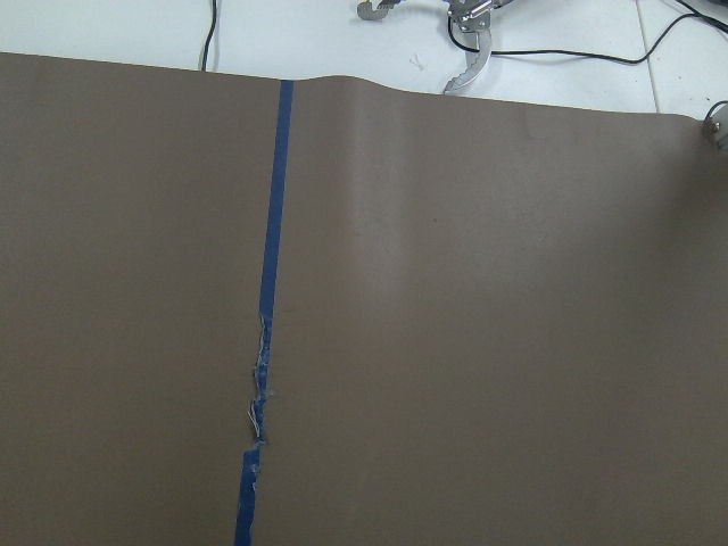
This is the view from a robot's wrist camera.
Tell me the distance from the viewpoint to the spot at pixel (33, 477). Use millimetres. 318mm
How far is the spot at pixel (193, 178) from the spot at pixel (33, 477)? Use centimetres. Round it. 22cm
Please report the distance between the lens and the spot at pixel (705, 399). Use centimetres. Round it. 38cm
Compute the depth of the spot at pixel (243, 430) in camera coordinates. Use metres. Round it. 0.34m
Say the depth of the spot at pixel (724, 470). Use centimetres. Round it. 36cm
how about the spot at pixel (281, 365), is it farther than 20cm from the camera yes
